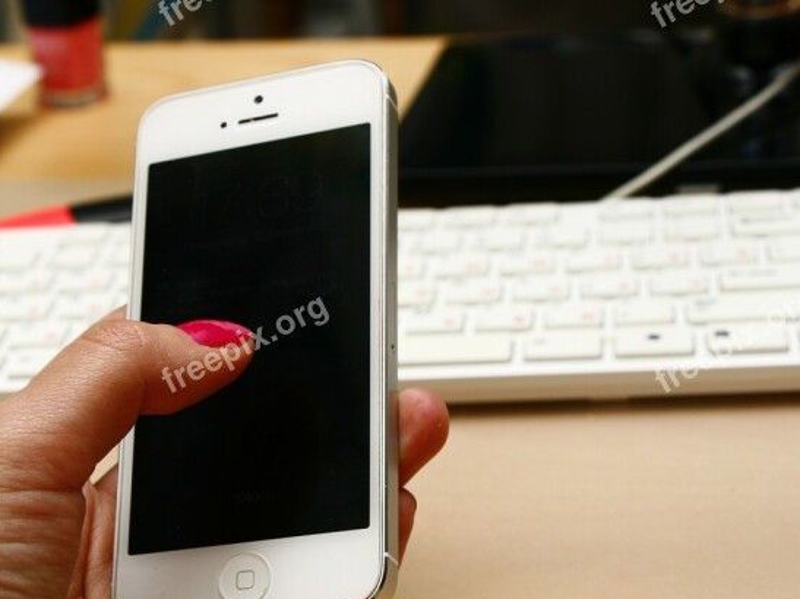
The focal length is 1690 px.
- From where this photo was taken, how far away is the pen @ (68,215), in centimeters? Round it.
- About 52 centimeters.
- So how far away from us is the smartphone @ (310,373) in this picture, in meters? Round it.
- The depth is 0.37 meters.
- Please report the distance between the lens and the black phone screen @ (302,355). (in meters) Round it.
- The depth is 0.37 meters.
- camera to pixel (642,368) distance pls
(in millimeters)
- About 407 millimeters from the camera.
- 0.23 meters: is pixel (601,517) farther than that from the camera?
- yes
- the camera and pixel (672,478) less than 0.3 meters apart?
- no
